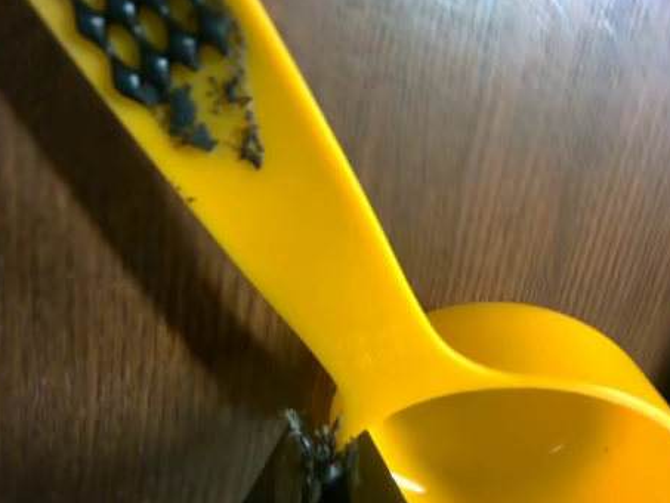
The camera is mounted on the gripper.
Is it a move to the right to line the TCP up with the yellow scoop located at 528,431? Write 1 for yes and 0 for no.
1

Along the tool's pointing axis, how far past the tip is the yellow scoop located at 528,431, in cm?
About 1.2 cm along the axis.

